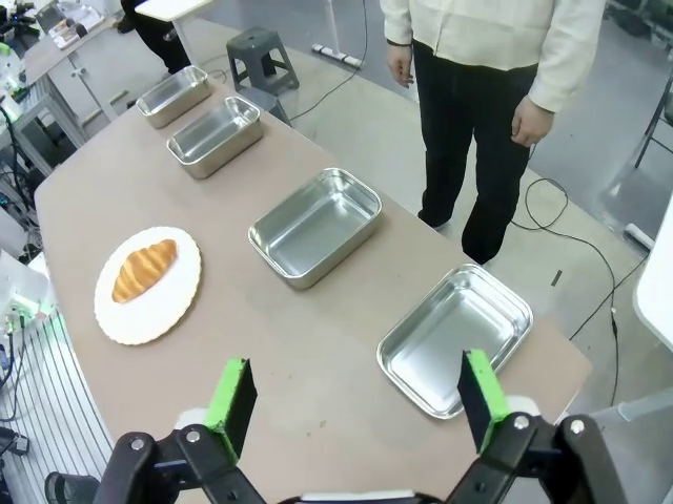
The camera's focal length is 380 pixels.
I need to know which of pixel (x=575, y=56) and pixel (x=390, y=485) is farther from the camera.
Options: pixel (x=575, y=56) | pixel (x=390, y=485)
pixel (x=575, y=56)
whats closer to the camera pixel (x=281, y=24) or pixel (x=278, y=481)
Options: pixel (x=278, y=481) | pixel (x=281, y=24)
pixel (x=278, y=481)
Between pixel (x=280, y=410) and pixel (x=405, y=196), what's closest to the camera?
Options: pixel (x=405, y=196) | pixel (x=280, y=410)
pixel (x=280, y=410)
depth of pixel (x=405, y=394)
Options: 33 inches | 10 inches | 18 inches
18 inches
